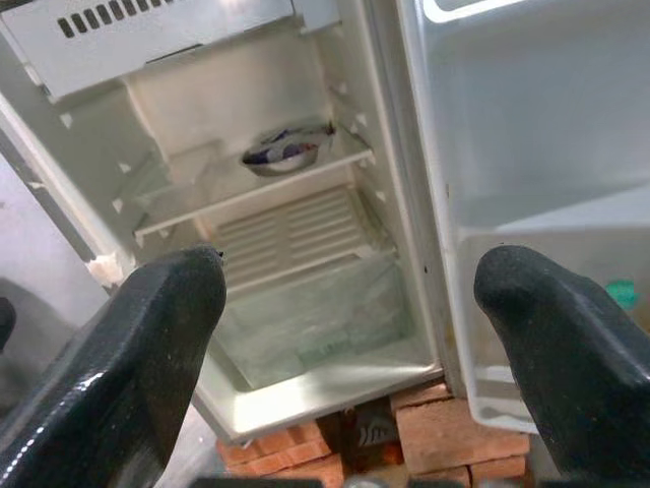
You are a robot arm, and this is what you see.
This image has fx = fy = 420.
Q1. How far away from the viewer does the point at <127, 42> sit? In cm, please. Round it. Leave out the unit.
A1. 48

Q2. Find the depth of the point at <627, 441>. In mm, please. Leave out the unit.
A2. 60

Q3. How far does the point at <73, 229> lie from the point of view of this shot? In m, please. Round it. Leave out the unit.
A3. 0.51

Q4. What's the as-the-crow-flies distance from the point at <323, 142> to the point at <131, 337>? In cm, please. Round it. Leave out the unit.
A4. 58

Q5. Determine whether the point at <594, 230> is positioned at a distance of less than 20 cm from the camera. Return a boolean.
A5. False

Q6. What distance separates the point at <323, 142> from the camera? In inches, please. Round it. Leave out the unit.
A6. 24

